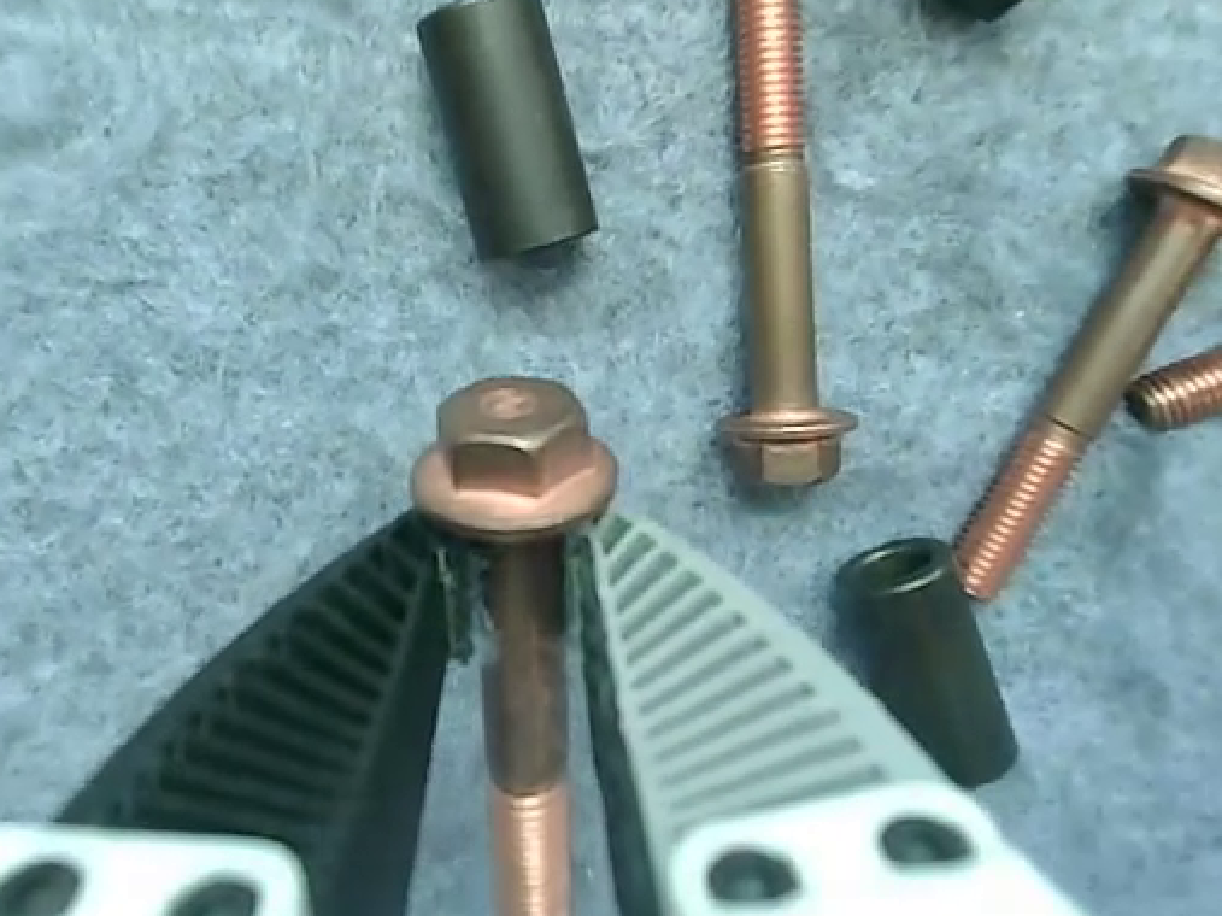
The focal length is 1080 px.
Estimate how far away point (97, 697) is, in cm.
16.8
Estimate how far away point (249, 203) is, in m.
0.161
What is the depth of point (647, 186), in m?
0.163
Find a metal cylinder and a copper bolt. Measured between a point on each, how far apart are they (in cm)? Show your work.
Metal cylinder: at (490, 56), depth ≈ 14.6 cm
Copper bolt: at (784, 442), depth ≈ 15.4 cm
Difference across the image ≈ 6.7 cm
Depth difference = 15.4 − 14.6 = 0.8 cm
Total distance = √(difference across the image² + depth difference²) = √(6.7² + 0.8²) = 6.7 cm
